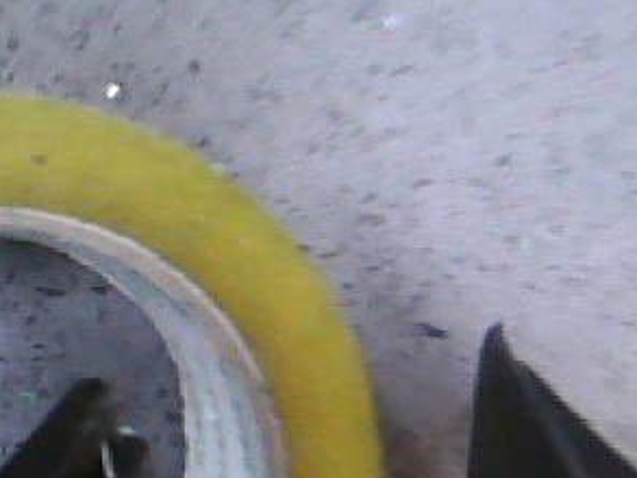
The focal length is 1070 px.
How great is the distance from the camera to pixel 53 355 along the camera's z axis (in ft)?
0.609

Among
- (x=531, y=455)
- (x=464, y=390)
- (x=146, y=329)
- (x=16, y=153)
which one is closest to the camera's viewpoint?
(x=531, y=455)

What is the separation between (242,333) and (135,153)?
0.029 meters

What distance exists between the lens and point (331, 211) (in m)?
0.204

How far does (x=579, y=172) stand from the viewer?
22.4 centimetres

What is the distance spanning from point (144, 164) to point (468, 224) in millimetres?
91

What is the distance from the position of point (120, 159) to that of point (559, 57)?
11.5 cm

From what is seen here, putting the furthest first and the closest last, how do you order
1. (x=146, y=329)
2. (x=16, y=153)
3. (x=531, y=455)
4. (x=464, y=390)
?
(x=464, y=390)
(x=146, y=329)
(x=16, y=153)
(x=531, y=455)

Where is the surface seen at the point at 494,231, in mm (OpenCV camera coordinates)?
(35, -2, 217)

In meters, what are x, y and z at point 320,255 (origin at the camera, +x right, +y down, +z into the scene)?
(0.000, 0.003, 0.203)

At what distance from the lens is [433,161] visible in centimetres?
21.2

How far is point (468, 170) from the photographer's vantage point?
0.215 m

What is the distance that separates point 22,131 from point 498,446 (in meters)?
0.072

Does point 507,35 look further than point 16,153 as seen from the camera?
Yes

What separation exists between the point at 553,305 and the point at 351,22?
71mm

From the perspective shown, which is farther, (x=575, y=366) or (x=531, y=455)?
(x=575, y=366)

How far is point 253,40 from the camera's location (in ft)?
0.649

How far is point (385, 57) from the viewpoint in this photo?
0.682ft

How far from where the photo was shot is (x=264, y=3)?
0.198m

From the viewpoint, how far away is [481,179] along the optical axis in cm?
21.6

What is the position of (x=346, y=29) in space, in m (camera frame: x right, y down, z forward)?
(0.005, -0.041, 0.205)

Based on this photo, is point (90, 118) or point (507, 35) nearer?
point (90, 118)

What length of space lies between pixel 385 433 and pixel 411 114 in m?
0.062
